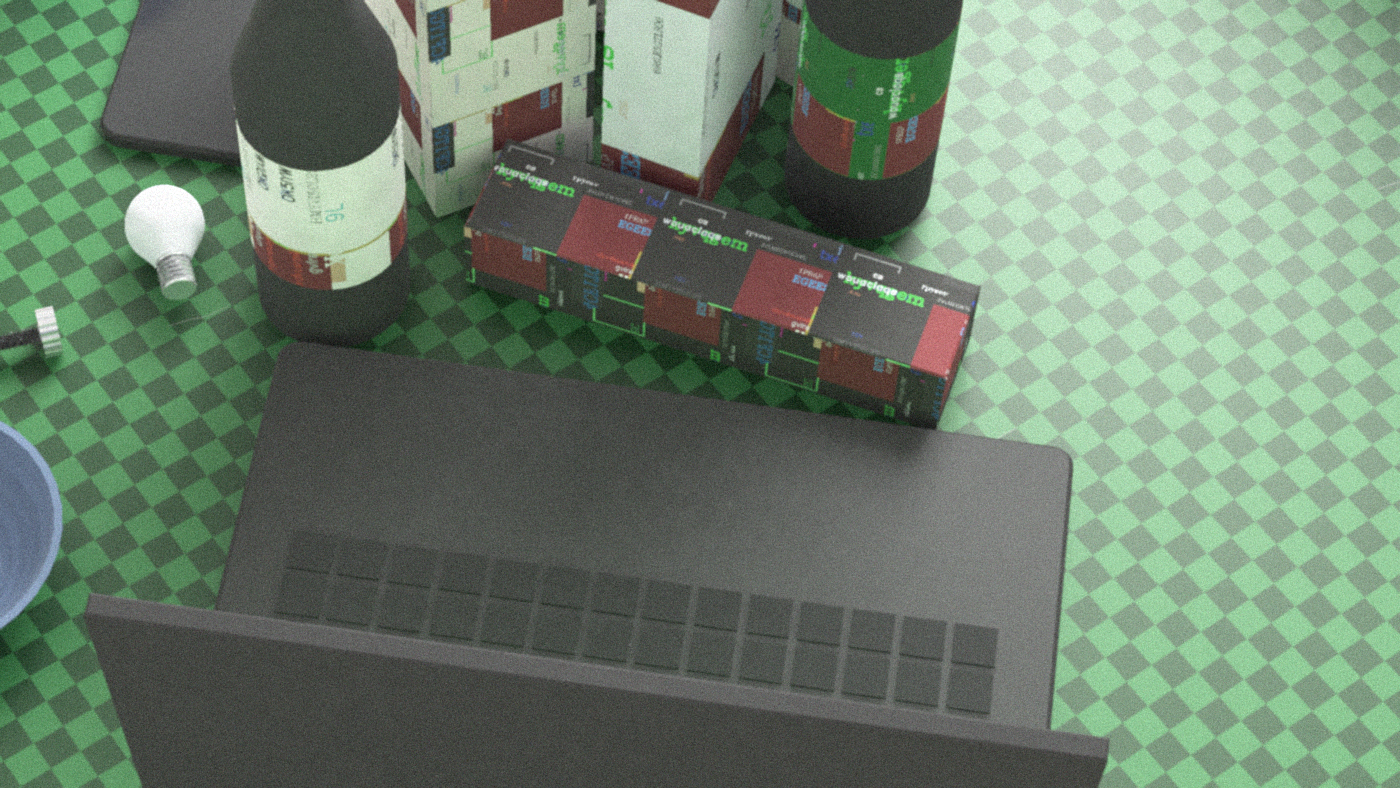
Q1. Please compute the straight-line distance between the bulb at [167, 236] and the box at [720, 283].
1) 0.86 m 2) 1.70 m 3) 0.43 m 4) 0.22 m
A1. 4

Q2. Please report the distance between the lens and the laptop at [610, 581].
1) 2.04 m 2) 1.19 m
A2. 2

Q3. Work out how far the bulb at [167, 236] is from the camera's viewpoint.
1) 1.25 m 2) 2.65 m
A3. 1

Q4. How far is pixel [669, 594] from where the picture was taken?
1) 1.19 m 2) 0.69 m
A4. 1

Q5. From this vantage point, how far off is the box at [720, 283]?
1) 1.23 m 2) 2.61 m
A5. 1

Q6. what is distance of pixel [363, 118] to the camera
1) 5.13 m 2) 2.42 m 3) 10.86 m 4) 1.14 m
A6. 4

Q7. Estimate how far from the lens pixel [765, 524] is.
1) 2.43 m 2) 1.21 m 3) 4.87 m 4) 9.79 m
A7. 2

